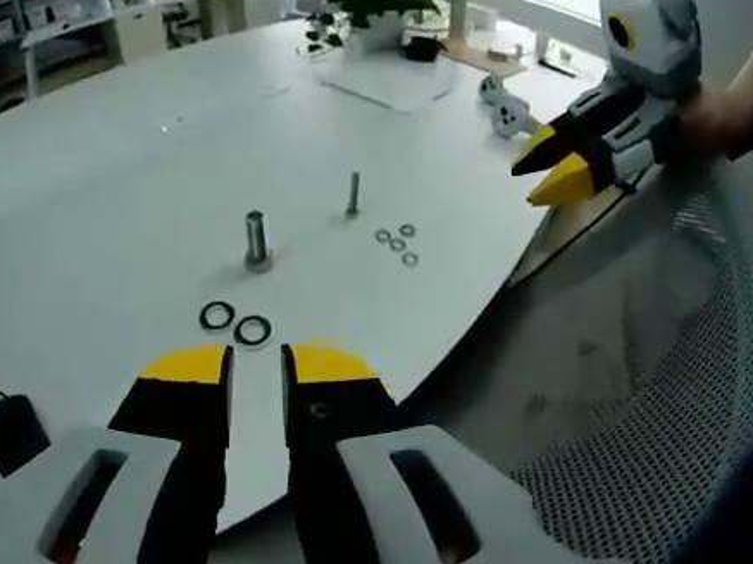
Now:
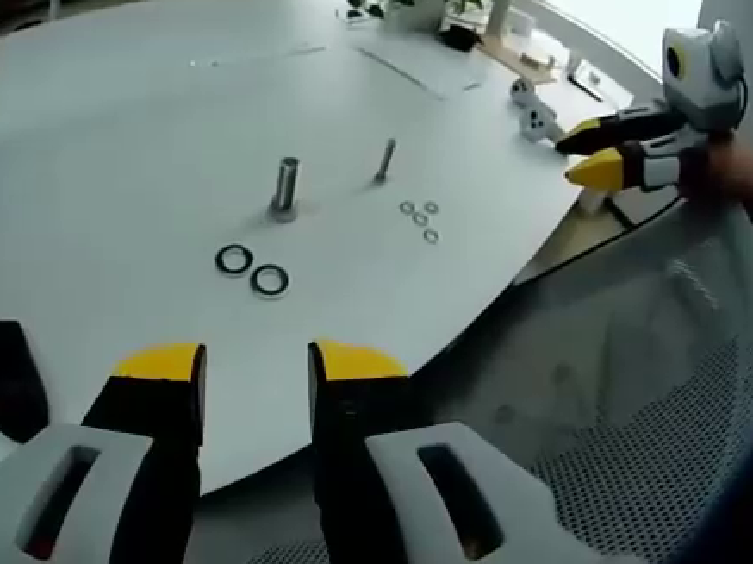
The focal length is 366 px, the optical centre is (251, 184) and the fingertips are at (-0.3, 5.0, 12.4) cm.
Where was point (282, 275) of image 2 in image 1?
[265, 324]
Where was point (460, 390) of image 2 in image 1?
[478, 393]
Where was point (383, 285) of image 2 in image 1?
[366, 316]
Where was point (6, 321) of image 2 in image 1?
[15, 396]
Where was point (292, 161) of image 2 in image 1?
[256, 215]
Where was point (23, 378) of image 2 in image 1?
[36, 446]
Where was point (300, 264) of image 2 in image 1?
[281, 310]
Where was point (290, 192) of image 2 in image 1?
[261, 244]
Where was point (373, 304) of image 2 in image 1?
[357, 336]
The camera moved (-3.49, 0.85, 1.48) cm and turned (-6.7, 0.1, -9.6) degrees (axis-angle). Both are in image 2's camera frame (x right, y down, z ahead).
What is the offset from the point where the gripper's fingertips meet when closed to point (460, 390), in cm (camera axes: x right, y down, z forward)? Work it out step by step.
Match in image 1: (478, 393)
Lens distortion: too large to triangulate
Estimated depth ≈ 24.8 cm
Right of the camera ≈ 18.6 cm
Down from the camera ≈ 18.3 cm
Offset = (right, down, depth) − fingertips = (18.6, 18.3, 24.8) − (-0.3, 5.0, 12.4) = (18.9, 13.3, 12.4) cm
Between the fingers? no
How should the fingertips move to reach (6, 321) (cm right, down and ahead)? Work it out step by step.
Match in image 1: (15, 396)
Lens distortion: too large to triangulate
Estimated depth ≈ 25.4 cm
Right of the camera ≈ -21.9 cm
Down from the camera ≈ 12.1 cm
Offset = (right, down, depth) − fingertips = (-21.9, 12.1, 25.4) − (-0.3, 5.0, 12.4) = (-21.6, 7.1, 13.0) cm
Between the fingers? no
